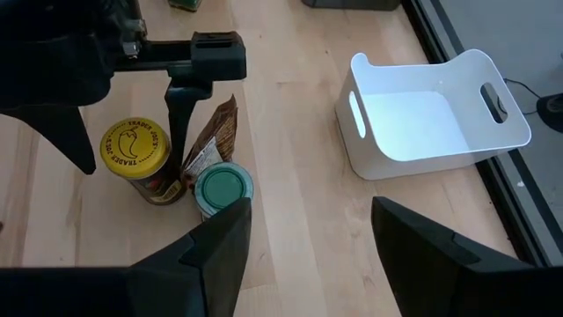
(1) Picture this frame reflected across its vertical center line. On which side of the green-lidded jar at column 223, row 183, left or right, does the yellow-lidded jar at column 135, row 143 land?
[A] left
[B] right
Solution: B
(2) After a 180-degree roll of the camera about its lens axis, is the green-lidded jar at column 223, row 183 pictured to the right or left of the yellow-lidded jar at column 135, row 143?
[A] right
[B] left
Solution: B
